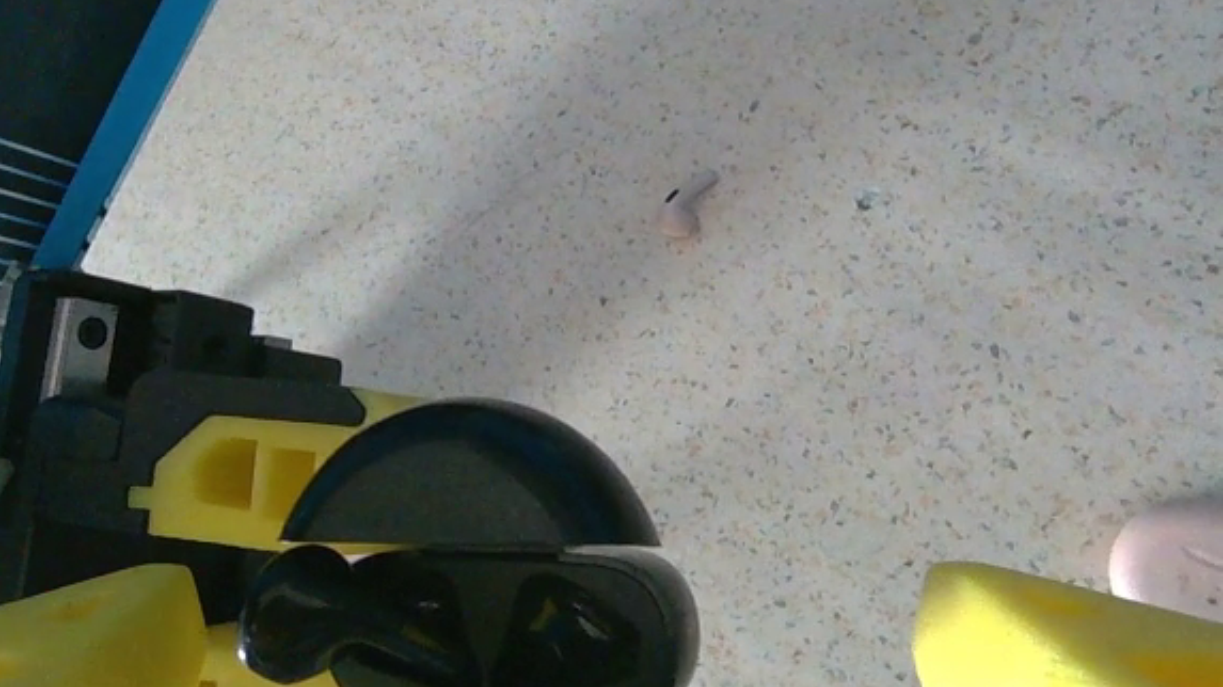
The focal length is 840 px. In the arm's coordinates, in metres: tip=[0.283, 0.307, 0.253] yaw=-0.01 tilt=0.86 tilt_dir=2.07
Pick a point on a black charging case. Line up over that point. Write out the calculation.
Black charging case: pixel (583, 681)
Spot straight below the gripper: (577, 600)
Offset right in the picture: about -0.001 m
Offset up in the picture: about -0.009 m
Picture right, in the arm's axes = (cos(yaw), sin(yaw)) = (cos(-0.01), sin(-0.01)) = (1.000, -0.010)
Picture up, in the arm's axes = (-sin(yaw), cos(yaw)) = (0.010, 1.000)
Move = offset right * picture right + offset up * picture up = -0.001 * (1.000, -0.010) + (-0.009) * (0.010, 1.000) = (-0.001, -0.009) m
Goal = tip + move = (0.283, 0.307) + (-0.001, -0.009) = (0.282, 0.298) m
Distance to move = sqrt((-0.001)^2 + (-0.009)^2) = 0.009 m
Lined up before moving (within 0.02 m)? 0.009 < 0.02, so yes
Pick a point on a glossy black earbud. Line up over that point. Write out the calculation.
Glossy black earbud: pixel (357, 617)
Spot straight below the gripper: (577, 600)
Offset right in the picture: about -0.024 m
Offset up in the picture: about -0.001 m
Picture right, in the arm's axes = (cos(yaw), sin(yaw)) = (cos(-0.01), sin(-0.01)) = (1.000, -0.010)
Picture up, in the arm's axes = (-sin(yaw), cos(yaw)) = (0.010, 1.000)
Move = offset right * picture right + offset up * picture up = -0.024 * (1.000, -0.010) + (-0.001) * (0.010, 1.000) = (-0.024, -0.001) m
Goal = tip + move = (0.283, 0.307) + (-0.024, -0.001) = (0.259, 0.306) m
Distance to move = sqrt((-0.024)^2 + (-0.001)^2) = 0.024 m
Lined up before moving (within 0.02 m)? 0.024 >= 0.02, so no
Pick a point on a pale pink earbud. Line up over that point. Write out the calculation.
Pale pink earbud: pixel (688, 201)
Spot straight below the gripper: (577, 600)
Offset right in the picture: about -0.066 m, after correcting for the viewing angle (in raw pixels, the point is right of the landing spot)
Offset up in the picture: about 0.139 m
Picture right, in the arm's axes = (cos(yaw), sin(yaw)) = (cos(-0.01), sin(-0.01)) = (1.000, -0.010)
Picture up, in the arm's axes = (-sin(yaw), cos(yaw)) = (0.010, 1.000)
Move = offset right * picture right + offset up * picture up = -0.066 * (1.000, -0.010) + 0.139 * (0.010, 1.000) = (-0.065, 0.140) m
Goal = tip + move = (0.283, 0.307) + (-0.065, 0.140) = (0.218, 0.447) m
Distance to move = sqrt((-0.065)^2 + 0.140^2) = 0.154 m
Lined up before moving (within 0.02 m)? 0.154 >= 0.02, so no
